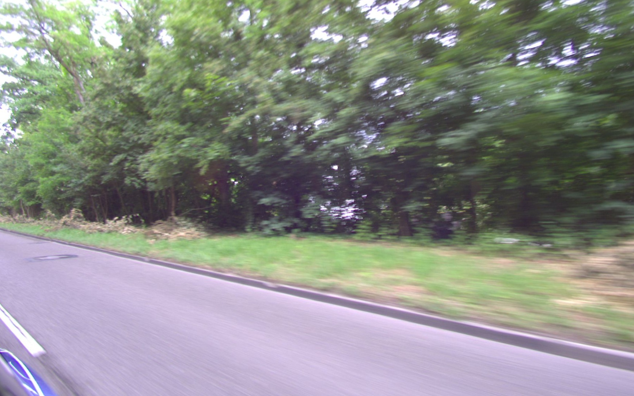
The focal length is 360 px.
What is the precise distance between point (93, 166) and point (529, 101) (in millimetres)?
19980

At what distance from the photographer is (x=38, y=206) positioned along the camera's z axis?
3845cm

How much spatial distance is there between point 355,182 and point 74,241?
1147cm

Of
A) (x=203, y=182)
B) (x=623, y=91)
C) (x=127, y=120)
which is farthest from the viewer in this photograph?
(x=127, y=120)

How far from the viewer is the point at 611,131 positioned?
611 centimetres

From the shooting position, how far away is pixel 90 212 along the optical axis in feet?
84.6

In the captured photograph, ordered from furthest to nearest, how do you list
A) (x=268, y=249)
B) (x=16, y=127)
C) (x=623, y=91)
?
(x=16, y=127) > (x=268, y=249) > (x=623, y=91)

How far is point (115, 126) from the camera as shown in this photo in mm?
16751

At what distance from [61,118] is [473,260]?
87.1ft

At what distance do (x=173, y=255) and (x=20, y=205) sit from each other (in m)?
39.9

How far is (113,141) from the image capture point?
1922 centimetres

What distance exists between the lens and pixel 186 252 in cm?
916

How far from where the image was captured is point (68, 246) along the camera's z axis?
14.3 metres

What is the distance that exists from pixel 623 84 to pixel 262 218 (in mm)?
10175

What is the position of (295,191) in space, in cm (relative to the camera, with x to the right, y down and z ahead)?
(-73, -20, 1264)

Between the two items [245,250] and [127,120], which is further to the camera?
[127,120]

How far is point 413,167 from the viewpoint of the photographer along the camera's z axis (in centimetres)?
981

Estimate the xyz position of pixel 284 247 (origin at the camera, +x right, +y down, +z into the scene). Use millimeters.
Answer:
(-779, 1141, 8655)

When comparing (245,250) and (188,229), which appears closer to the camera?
(245,250)

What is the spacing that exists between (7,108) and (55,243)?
74.6ft

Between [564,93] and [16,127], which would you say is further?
[16,127]

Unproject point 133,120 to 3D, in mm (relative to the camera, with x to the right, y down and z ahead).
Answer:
(-9432, -3860, 18868)

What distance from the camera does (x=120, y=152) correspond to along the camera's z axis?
17.5 meters
